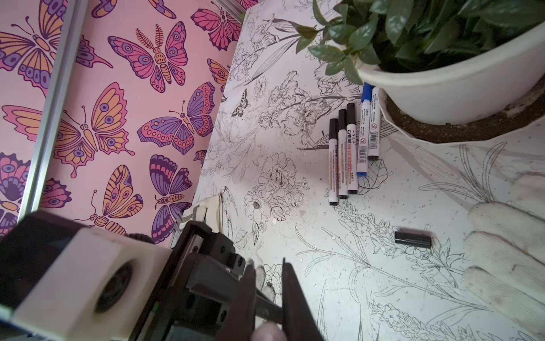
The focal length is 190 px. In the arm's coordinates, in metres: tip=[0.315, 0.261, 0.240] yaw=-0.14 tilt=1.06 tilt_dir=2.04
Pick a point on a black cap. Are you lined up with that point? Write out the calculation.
Black cap: pixel (350, 107)
Going straight down, the gripper lands at: (392, 250)
Offset right in the image ~ -0.016 m
Offset up in the image ~ 0.200 m
Image right, in the arm's axes = (cos(yaw), sin(yaw)) = (cos(-0.14), sin(-0.14)) = (0.990, -0.140)
Image up, in the arm's axes = (-sin(yaw), cos(yaw)) = (0.140, 0.990)
Move = offset right * image right + offset up * image up = -0.016 * (0.990, -0.140) + 0.200 * (0.140, 0.990) = (0.012, 0.200) m
Goal = tip + move = (0.315, 0.261) + (0.012, 0.200) = (0.327, 0.461) m
Length of the move = sqrt(0.012**2 + 0.200**2) = 0.200 m
Lined up (within 0.02 m)? 0.200 >= 0.02, so no
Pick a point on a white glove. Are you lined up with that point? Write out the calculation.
White glove: pixel (494, 239)
Going straight down, the gripper lands at: (392, 250)
Offset right in the image ~ 0.090 m
Offset up in the image ~ 0.013 m
Image right, in the arm's axes = (cos(yaw), sin(yaw)) = (cos(-0.14), sin(-0.14)) = (0.990, -0.140)
Image up, in the arm's axes = (-sin(yaw), cos(yaw)) = (0.140, 0.990)
Move = offset right * image right + offset up * image up = 0.090 * (0.990, -0.140) + 0.013 * (0.140, 0.990) = (0.091, 0.000) m
Goal = tip + move = (0.315, 0.261) + (0.091, 0.000) = (0.406, 0.261) m
Length of the move = sqrt(0.091**2 + 0.000**2) = 0.091 m
Lined up (within 0.02 m)? 0.091 >= 0.02, so no
